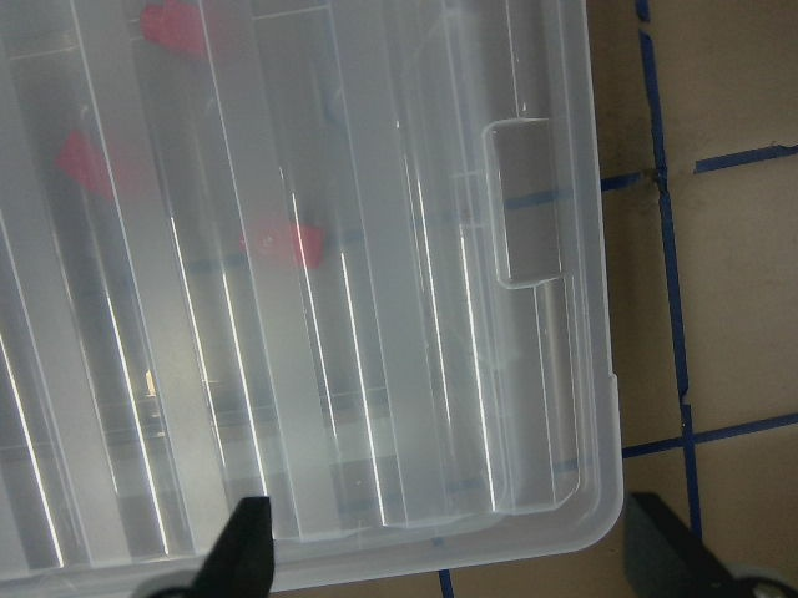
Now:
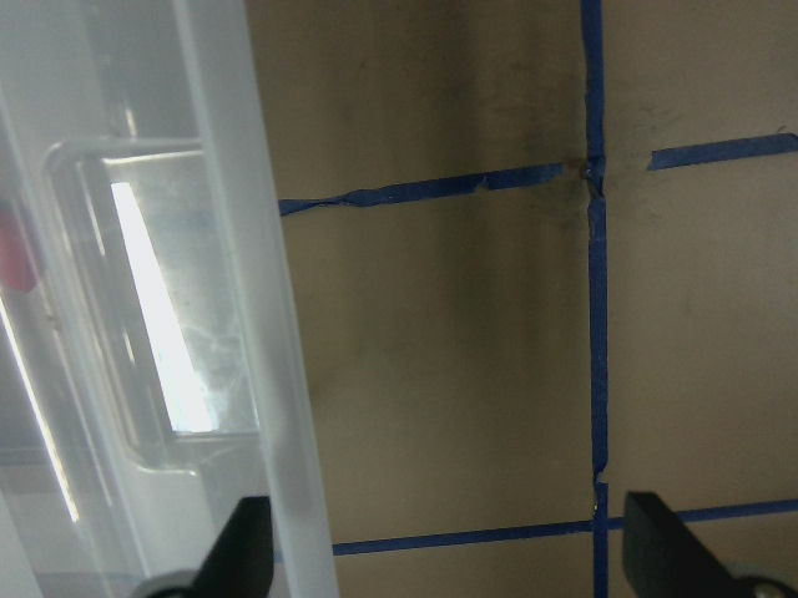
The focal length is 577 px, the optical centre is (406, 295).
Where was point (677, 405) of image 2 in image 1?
[732, 337]
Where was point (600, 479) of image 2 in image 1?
[684, 401]
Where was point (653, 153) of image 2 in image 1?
[697, 162]
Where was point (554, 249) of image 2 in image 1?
[639, 229]
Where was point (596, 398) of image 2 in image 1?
[676, 336]
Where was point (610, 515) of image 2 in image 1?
[694, 431]
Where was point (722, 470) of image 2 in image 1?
[770, 386]
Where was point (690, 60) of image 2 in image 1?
[712, 104]
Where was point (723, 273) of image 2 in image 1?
[750, 239]
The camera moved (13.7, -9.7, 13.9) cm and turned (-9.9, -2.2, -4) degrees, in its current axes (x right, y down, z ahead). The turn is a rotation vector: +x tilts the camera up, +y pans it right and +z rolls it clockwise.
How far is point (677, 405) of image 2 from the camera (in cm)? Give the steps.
In image 1: (732, 337)
Lens distortion: small
Without the rotation = (732, 337) rotated by (9.9, 2.2, 4) degrees = (761, 261)
Parallax in y = 261 - 405 = -144 px
Pixels from centre = 261 - 295 = -34 px
Depth = (focal length * move down - pixels from centre * move ahead) / parallax = (577 * (-9.7) - (-34) * 13.9) / (-144) = (-5596.9 - (-472.6)) / (-144) = -5124.3 / (-144) = 35.6 cm
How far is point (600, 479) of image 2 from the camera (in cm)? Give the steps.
In image 1: (684, 401)
Lens distortion: small
Without the rotation = (684, 401) rotated by (9.9, 2.2, 4) degrees = (701, 321)
Parallax in y = 321 - 479 = -158 px
Pixels from centre = 321 - 295 = 26 px
Depth = (focal length * move down - pixels from centre * move ahead) / parallax = (577 * (-9.7) - 26 * 13.9) / (-158) = (-5596.9 - 361.4) / (-158) = -5958.3 / (-158) = 37.7 cm
